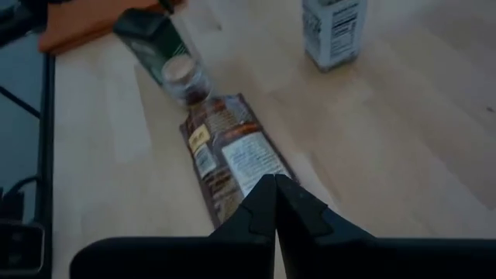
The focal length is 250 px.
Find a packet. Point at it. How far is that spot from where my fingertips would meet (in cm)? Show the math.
Where the fingertips would meet: pixel (273, 183), depth ≈ 10.9 cm
Packet: pixel (235, 153), depth ≈ 21.7 cm
Forward = object depth - fingertip depth = 21.7 - 10.9 = 10.8 cm
Right of the fingertips ≈ -2.3 cm
Down from the fingertips ≈ -0.7 cm
Total distance = sqrt(forward^2 + right^2 + down^2) = sqrt(10.8^2 + (-2.3)^2 + (-0.7)^2) = 11.1 cm
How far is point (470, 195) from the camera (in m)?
0.17
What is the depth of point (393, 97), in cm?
22.4
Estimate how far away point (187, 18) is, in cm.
35.4
